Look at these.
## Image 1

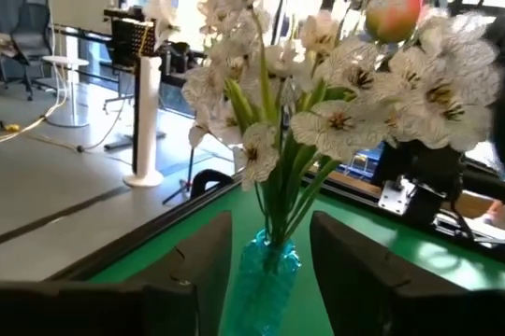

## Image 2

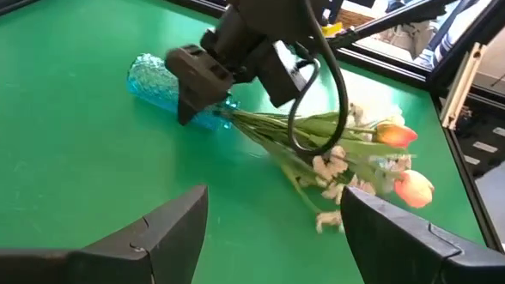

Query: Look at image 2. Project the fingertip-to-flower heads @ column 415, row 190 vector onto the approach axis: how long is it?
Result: 172 mm
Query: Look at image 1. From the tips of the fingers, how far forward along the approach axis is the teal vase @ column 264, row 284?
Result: 121 mm
